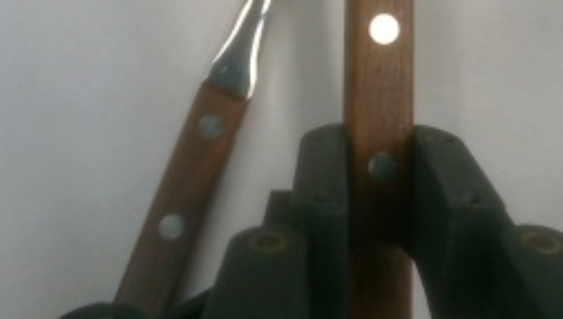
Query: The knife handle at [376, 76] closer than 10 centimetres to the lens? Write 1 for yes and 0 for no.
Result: 1
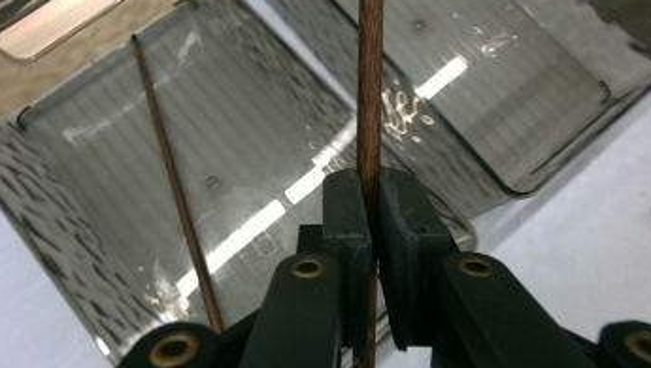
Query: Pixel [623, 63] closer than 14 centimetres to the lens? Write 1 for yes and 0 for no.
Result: 0
